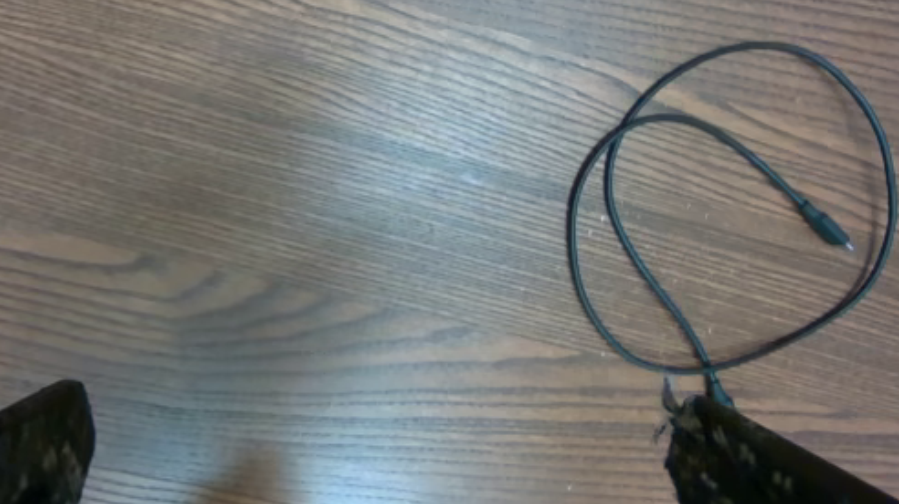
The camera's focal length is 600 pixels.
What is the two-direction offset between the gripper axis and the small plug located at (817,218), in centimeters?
25.6 centimeters to the right, then 8.8 centimeters down.
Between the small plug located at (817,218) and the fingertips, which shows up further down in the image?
The fingertips.
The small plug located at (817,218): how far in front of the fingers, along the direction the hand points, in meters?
~0.244 meters.
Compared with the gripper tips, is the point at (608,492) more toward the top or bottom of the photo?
Bottom.
